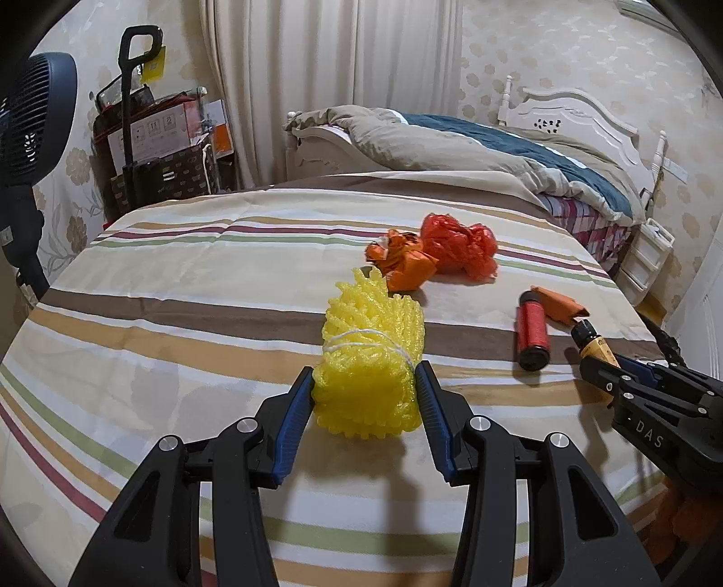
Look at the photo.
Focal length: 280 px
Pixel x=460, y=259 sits twenty-three centimetres from the camera.
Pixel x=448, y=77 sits one hundred seventy-seven centimetres from the camera.
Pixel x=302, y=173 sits one hundred forty-one centimetres from the camera.
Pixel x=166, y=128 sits sixty-four centimetres from the camera.
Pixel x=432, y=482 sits eleven centimetres from the camera.
